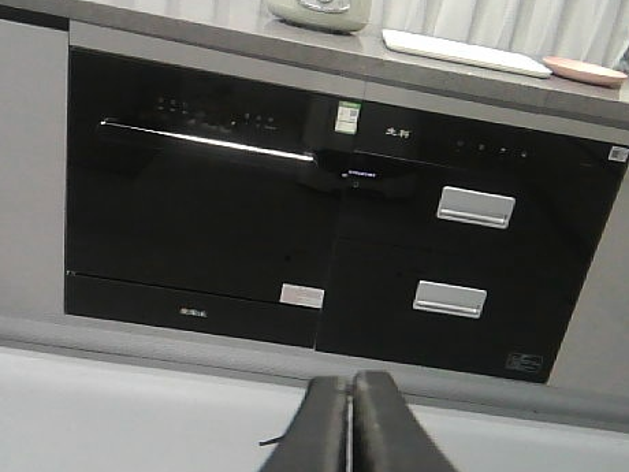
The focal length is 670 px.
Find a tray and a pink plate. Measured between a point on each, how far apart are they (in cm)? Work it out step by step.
Tray: pixel (466, 52), depth ≈ 159.1 cm
Pink plate: pixel (587, 71), depth ≈ 152.9 cm
Offset in the image plane ≈ 26.6 cm
Depth offset = 159.1 − 152.9 = 6.2 cm
Distance = √(offset in the image plane² + depth offset²) = √(26.6² + 6.2²) = 27.3 cm
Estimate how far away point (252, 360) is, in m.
1.675
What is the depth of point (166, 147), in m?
1.415
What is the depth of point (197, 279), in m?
1.561
